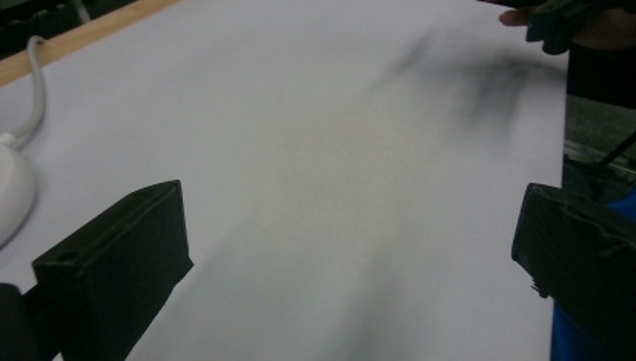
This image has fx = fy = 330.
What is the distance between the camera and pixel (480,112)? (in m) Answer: 0.318 m.
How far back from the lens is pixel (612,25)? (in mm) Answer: 302 mm.
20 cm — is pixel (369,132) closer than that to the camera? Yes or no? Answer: No.
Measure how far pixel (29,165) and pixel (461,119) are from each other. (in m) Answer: 0.368 m.
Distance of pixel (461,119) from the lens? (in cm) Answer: 31.1 cm.
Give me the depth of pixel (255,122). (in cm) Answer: 30.2 cm.
